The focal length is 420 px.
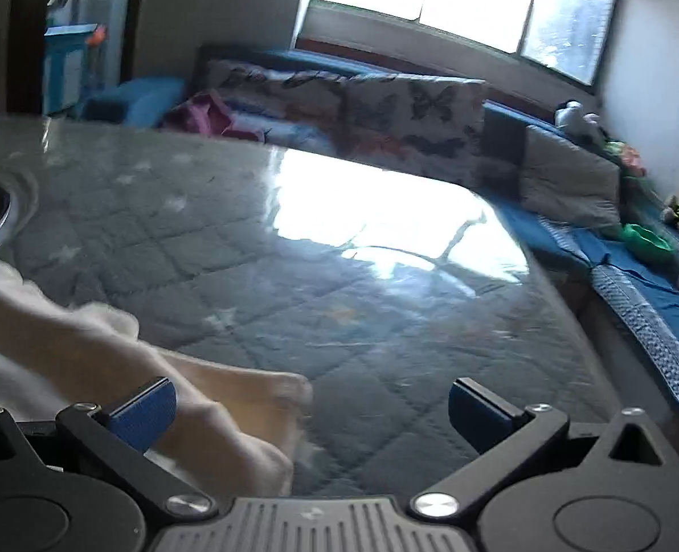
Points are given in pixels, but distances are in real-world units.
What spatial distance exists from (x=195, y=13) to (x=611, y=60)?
2566 mm

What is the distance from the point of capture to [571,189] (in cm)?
172.9

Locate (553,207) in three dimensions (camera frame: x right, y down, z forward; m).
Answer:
(0.946, -0.300, 1.674)

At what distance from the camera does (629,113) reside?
6.591 feet

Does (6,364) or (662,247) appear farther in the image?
(662,247)

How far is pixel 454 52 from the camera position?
220.5 cm

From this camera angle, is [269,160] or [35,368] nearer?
[35,368]

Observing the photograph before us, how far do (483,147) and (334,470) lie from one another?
186.9cm

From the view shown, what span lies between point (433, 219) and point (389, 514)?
1.327ft

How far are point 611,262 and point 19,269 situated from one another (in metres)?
1.692

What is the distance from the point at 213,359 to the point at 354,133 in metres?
1.578

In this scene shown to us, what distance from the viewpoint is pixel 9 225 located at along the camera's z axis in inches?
10.09

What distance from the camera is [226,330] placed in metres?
0.224

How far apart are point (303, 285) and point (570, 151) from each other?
190.8 centimetres

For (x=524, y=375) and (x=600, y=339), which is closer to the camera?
(x=524, y=375)

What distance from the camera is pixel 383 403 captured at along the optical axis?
0.206 metres

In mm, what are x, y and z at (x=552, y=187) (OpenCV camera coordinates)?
(980, -407, 1738)

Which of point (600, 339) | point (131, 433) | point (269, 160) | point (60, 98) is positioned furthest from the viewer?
point (60, 98)

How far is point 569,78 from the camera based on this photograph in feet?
7.548

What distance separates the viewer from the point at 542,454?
0.072 meters

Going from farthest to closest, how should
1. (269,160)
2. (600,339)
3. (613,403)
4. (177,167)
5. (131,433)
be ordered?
(600,339), (269,160), (177,167), (613,403), (131,433)

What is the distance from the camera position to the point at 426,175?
168.1 centimetres

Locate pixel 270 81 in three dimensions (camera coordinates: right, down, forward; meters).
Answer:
(-0.267, -0.783, 1.559)
